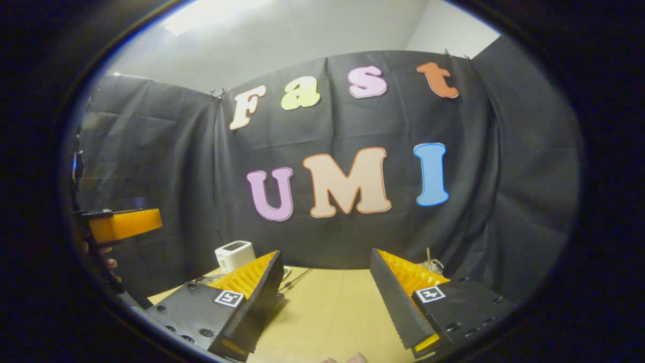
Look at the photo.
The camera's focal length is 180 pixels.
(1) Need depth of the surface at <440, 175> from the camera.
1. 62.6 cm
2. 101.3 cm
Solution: 1
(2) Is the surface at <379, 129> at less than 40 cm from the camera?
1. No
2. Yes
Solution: 1
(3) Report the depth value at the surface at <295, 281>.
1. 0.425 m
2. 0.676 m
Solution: 2
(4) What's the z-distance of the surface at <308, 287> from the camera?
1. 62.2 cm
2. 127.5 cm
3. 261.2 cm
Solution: 1
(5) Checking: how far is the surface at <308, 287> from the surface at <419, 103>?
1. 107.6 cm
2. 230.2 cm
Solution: 1
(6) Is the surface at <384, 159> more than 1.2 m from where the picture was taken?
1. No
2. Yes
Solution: 1
